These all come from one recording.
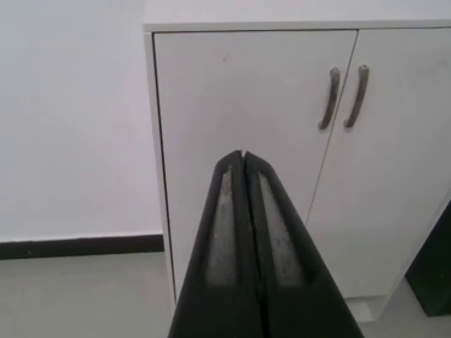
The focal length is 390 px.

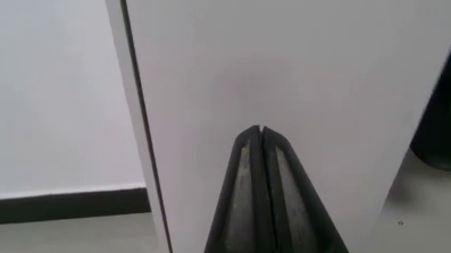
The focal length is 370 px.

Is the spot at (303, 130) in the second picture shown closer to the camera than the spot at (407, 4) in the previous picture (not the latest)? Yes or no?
Yes.
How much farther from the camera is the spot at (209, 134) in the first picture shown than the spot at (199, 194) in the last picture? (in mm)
180
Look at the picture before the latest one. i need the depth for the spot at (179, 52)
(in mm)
417
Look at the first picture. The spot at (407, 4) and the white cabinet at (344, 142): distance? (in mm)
179
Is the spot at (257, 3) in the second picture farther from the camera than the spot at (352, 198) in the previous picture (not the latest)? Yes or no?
No.
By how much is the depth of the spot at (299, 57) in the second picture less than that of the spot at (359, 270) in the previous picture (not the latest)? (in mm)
534
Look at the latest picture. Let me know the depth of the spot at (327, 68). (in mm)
257
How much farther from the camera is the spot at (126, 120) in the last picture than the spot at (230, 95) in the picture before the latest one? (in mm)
125
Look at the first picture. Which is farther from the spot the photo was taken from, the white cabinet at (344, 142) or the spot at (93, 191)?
spot at (93, 191)
